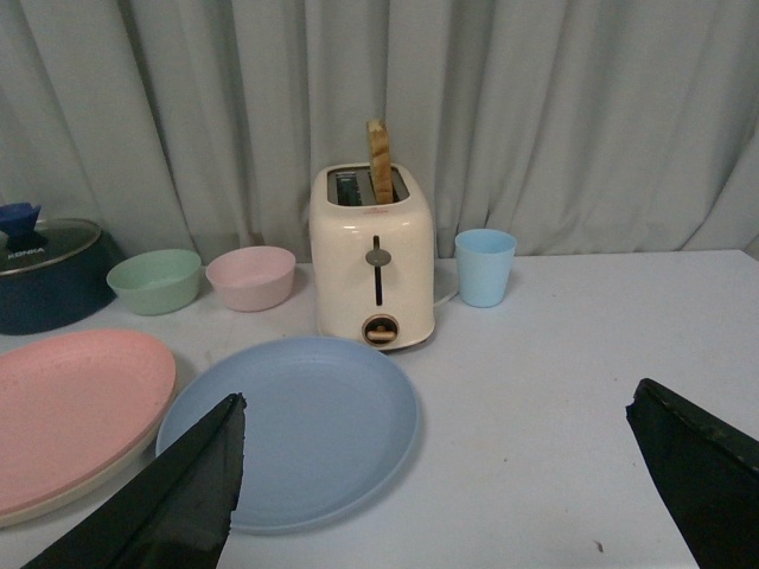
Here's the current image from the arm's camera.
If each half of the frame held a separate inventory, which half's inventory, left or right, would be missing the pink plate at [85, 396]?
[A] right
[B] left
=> [A]
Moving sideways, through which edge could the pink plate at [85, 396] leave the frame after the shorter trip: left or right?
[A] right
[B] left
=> [B]
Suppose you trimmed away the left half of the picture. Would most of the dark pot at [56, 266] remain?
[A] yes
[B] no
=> [B]
